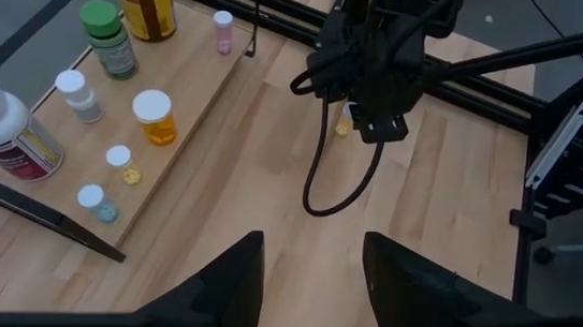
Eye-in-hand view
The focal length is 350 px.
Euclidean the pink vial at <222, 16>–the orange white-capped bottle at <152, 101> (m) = 0.177
